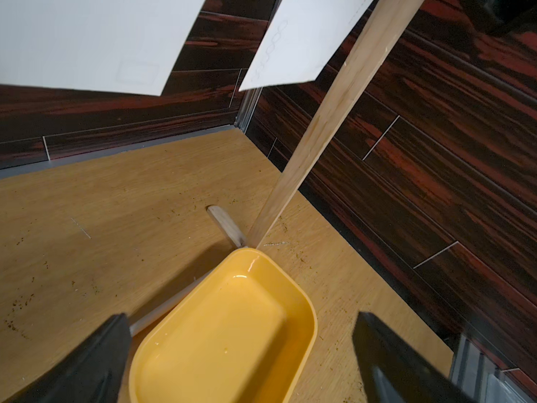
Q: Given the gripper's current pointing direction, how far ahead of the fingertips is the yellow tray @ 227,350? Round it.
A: Approximately 15 cm.
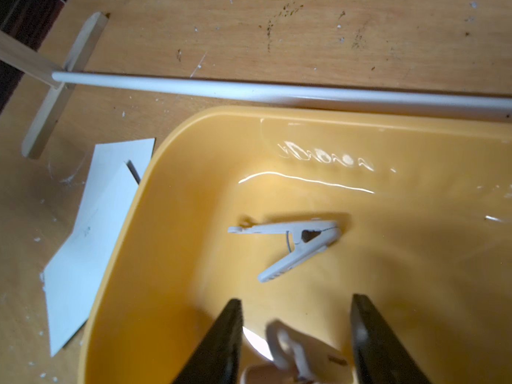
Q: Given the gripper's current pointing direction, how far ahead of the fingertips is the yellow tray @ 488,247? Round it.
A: Approximately 3 cm.
